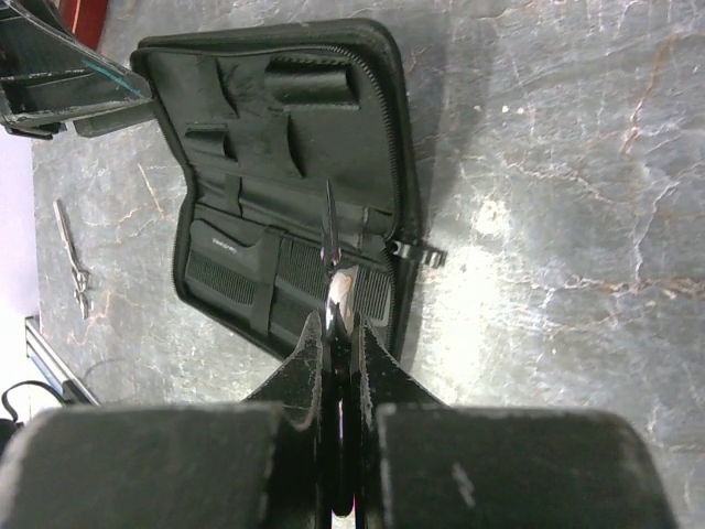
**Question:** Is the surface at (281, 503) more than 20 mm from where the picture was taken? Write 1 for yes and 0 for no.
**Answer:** 1

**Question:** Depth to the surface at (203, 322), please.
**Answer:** 382 mm

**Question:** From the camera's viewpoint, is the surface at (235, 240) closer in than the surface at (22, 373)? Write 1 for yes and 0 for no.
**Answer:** 1

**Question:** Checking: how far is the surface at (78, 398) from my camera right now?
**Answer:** 603 mm

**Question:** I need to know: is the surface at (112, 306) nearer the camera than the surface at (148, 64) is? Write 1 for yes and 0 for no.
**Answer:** 0

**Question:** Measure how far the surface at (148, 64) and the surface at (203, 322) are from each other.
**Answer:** 209 mm

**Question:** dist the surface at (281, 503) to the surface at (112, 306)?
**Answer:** 546 mm

